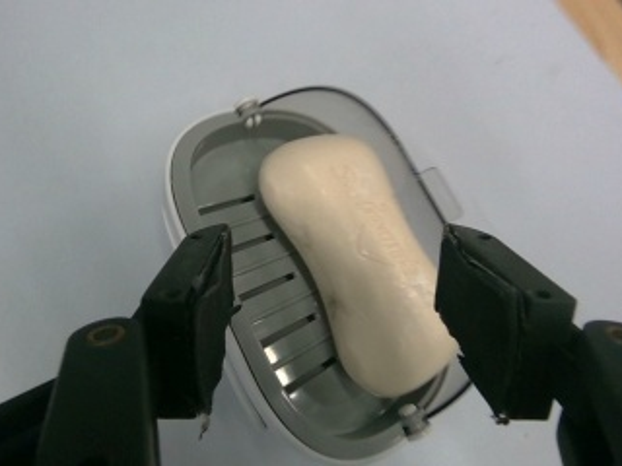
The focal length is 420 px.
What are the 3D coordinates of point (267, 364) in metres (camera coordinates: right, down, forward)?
(-0.014, 0.042, 0.135)

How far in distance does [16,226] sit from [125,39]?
4.15 inches

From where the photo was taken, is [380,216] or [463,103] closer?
[380,216]

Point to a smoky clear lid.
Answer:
(399, 146)

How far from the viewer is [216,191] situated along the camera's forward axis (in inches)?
6.08

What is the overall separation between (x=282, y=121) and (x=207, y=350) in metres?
0.105

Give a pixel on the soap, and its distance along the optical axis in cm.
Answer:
(337, 325), 13.9 cm

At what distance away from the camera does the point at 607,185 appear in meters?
0.220

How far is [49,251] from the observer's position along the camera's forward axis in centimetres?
18.3

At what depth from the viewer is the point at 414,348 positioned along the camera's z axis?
0.131 meters

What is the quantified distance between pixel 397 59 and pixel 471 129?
5.3 centimetres

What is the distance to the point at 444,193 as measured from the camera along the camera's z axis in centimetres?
20.6

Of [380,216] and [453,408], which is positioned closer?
[380,216]

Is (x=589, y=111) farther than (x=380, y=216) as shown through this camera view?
Yes

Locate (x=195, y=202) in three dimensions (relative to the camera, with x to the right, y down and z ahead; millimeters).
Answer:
(-40, -10, 144)

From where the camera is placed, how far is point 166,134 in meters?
0.201

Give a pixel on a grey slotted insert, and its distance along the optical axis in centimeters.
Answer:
[278, 325], 14.3 centimeters

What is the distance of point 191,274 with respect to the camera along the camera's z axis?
7.6 cm

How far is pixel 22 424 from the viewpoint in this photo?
60 mm

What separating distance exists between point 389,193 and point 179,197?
71 mm
